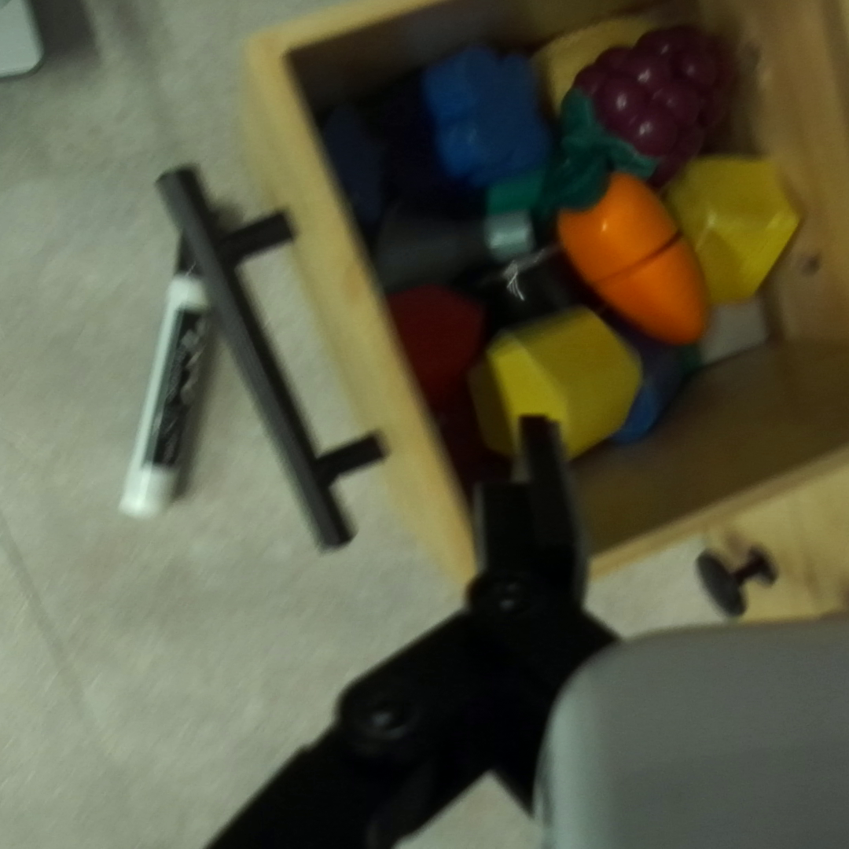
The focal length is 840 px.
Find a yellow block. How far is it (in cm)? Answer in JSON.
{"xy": [725, 196], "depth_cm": 29.5}
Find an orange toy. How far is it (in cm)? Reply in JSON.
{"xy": [630, 255], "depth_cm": 28.0}
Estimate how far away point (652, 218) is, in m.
0.278
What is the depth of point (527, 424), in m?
0.143
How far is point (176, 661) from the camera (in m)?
0.353
